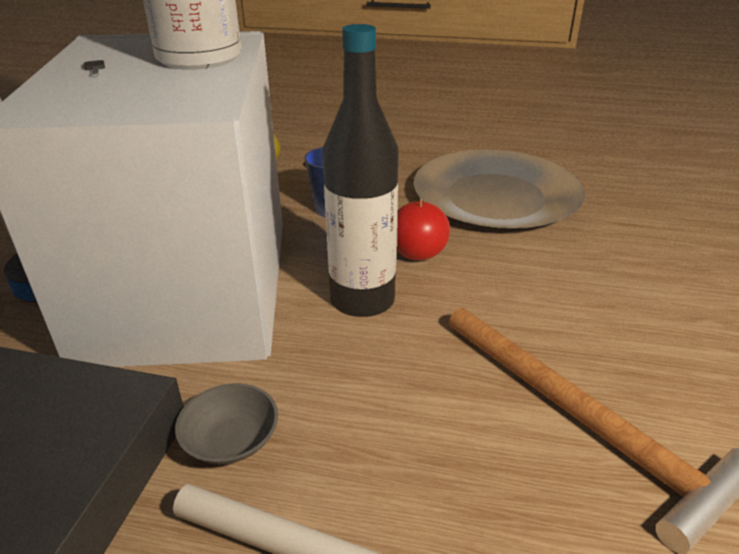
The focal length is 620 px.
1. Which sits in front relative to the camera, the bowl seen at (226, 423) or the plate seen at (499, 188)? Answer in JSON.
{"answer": "bowl"}
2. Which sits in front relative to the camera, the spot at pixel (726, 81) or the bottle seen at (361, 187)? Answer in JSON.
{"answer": "bottle seen at (361, 187)"}
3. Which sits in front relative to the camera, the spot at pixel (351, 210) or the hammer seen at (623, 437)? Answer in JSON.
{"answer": "hammer seen at (623, 437)"}
